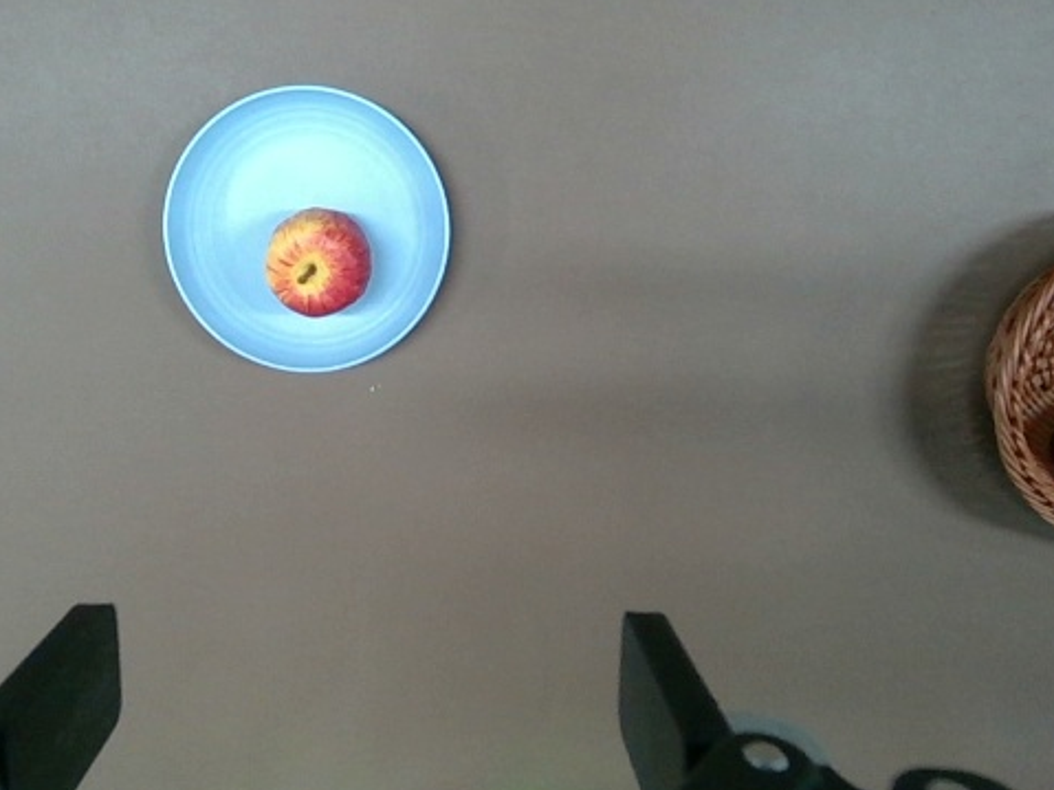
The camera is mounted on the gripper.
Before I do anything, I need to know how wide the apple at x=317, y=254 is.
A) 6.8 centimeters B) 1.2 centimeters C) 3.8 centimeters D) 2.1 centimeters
A
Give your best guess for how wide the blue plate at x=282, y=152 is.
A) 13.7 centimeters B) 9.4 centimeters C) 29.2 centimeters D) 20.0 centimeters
D
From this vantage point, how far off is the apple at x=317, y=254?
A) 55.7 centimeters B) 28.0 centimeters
A
